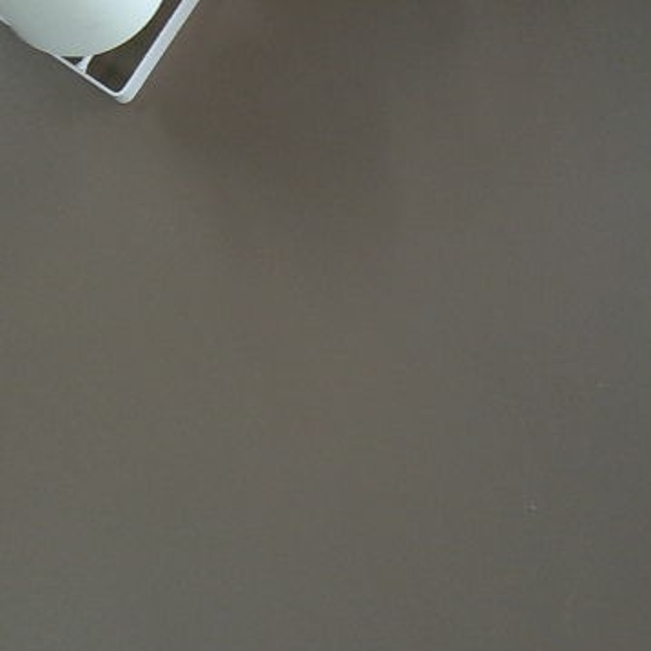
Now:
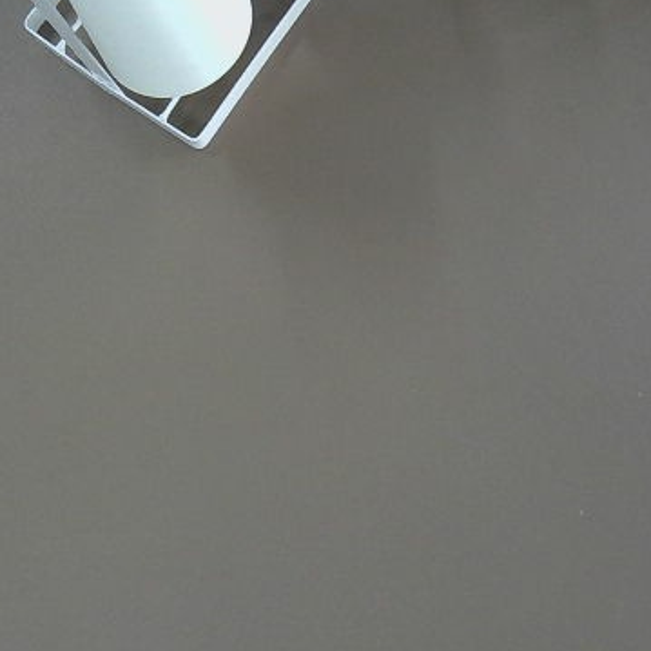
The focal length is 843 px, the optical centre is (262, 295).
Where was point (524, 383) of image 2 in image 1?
[477, 370]
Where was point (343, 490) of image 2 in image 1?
[281, 483]
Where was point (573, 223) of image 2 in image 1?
[537, 194]
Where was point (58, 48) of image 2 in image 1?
out of view
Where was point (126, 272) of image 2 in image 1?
[43, 243]
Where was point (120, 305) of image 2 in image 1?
[38, 280]
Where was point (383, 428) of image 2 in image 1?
[324, 418]
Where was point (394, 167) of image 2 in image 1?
[341, 127]
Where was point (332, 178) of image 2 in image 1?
[272, 138]
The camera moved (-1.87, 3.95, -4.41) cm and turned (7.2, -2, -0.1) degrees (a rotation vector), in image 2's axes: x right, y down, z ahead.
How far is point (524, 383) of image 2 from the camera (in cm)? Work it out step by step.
Match in image 1: (477, 370)
Lens distortion: small
Without the rotation = (477, 370) rotated by (-7.2, 2, 0.1) degrees = (513, 480)
Disparity in y = 480 - 383 = 97 px
Pixels from centre = 480 - 295 = 185 px
Depth = (focal length * move down - pixels from centre * move ahead) / disparity = (843 * 3.95 - 185 * (-4.41)) / 97 = (3329.85 - (-815.85)) / 97 = 4145.7 / 97 = 42.7 cm
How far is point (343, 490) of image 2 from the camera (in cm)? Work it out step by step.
Match in image 1: (281, 483)
Lens distortion: small
Without the rotation = (281, 483) rotated by (-7.2, 2, 0.1) degrees = (311, 598)
Disparity in y = 598 - 490 = 108 px
Pixels from centre = 598 - 295 = 303 px
Depth = (focal length * move down - pixels from centre * move ahead) / disparity = (843 * 3.95 - 303 * (-4.41)) / 108 = (3329.85 - (-1336.23)) / 108 = 4666.08 / 108 = 43.2 cm
